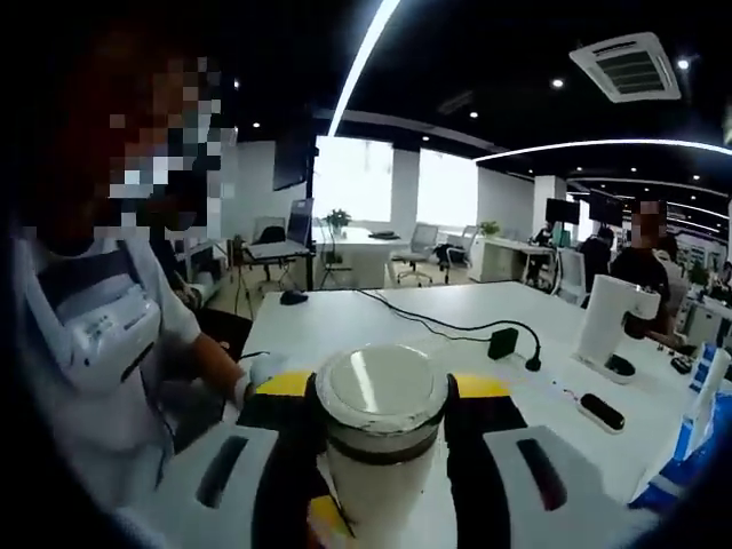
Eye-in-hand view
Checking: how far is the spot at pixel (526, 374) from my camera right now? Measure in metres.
0.399
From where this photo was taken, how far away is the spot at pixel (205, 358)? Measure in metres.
0.324
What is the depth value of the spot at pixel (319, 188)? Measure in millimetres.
4526
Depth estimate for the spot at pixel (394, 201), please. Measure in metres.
5.110
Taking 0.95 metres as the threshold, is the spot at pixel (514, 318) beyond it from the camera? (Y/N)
N.
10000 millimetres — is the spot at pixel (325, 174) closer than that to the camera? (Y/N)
Y.
